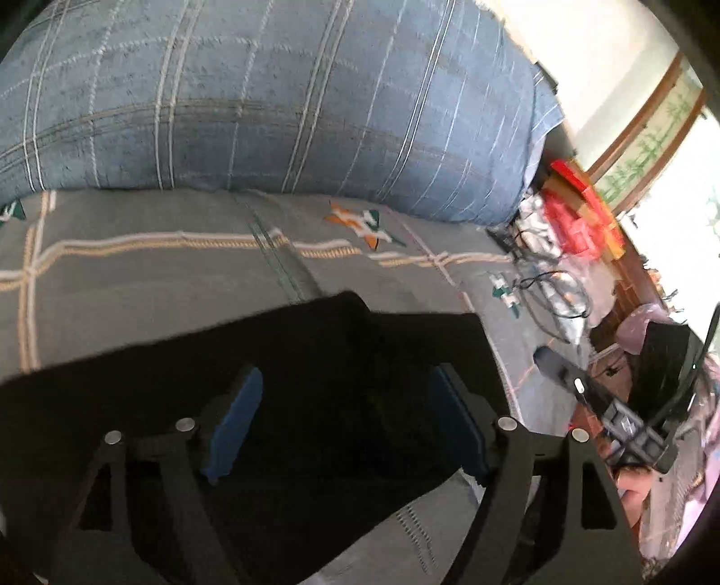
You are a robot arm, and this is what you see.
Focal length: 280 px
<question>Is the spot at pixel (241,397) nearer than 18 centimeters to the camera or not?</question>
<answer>Yes</answer>
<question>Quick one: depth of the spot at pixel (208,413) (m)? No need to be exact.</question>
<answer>0.07 meters</answer>
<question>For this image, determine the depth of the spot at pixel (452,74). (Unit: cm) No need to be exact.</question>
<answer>29 centimeters</answer>
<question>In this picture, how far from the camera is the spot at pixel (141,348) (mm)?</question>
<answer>121 millimeters</answer>
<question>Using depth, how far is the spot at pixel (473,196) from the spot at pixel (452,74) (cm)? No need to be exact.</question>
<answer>26 centimeters</answer>
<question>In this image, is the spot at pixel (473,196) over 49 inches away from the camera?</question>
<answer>No</answer>
